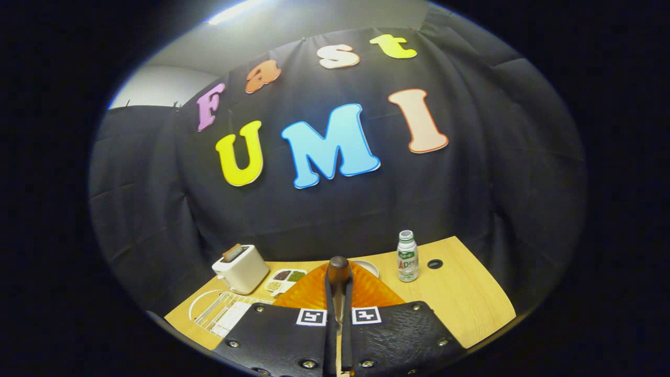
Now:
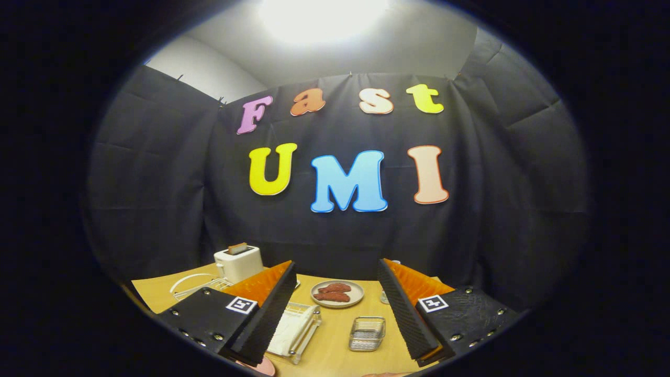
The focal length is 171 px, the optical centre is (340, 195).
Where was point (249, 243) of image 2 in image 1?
[243, 242]
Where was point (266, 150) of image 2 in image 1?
[231, 137]
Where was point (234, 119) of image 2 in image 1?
[191, 118]
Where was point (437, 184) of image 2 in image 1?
[431, 128]
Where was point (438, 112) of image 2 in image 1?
[412, 56]
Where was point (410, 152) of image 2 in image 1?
[391, 98]
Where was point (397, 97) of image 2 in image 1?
[360, 49]
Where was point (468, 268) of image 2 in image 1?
[486, 221]
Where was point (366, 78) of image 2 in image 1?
[322, 39]
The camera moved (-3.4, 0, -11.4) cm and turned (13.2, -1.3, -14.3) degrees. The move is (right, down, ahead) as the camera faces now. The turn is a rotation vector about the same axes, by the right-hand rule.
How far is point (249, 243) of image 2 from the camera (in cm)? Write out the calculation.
Same point in image 1: (243, 242)
Lens distortion: too large to triangulate
Depth ≈ 83.5 cm
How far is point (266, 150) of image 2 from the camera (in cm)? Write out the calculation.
Same point in image 1: (231, 137)
Lens distortion: too large to triangulate
Depth ≈ 90.4 cm
